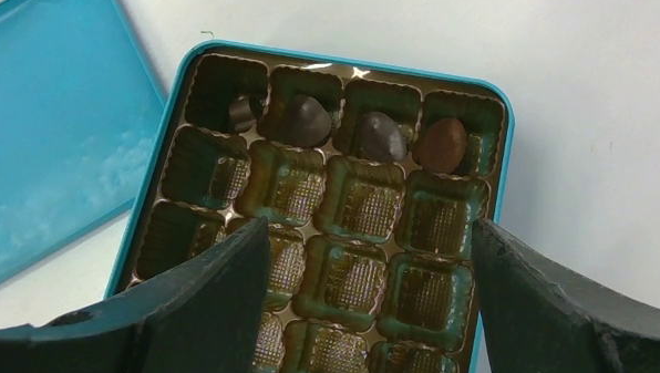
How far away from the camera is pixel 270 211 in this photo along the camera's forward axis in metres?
0.278

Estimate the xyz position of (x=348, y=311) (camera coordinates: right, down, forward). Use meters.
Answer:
(0.011, 0.068, 0.263)

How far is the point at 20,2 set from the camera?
368 millimetres

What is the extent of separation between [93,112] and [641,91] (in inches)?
13.99

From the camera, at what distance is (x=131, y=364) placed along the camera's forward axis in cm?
6.8

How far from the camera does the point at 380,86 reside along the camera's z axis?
0.251 metres

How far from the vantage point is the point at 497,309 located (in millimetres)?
114

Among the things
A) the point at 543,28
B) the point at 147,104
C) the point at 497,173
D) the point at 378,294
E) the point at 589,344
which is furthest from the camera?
the point at 147,104

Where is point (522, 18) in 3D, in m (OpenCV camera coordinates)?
(0.124, -0.109, 0.296)

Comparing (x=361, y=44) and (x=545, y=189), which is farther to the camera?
(x=361, y=44)

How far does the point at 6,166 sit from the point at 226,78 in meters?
0.180

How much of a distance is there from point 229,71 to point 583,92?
21.1 centimetres

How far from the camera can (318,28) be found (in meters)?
0.322

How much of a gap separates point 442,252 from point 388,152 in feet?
0.213

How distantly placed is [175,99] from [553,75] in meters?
0.224

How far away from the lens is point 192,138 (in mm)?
275

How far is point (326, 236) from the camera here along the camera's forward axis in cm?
25.8

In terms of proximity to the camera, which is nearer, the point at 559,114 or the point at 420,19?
the point at 559,114

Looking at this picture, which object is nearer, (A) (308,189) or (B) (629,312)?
(B) (629,312)

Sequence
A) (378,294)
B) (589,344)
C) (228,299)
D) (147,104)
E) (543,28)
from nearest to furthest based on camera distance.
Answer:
(589,344) → (228,299) → (378,294) → (543,28) → (147,104)

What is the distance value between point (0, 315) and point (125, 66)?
17.8 cm

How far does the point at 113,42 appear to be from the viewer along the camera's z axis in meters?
0.348

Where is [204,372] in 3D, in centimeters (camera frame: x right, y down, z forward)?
(-2.4, 3.6, 9.6)
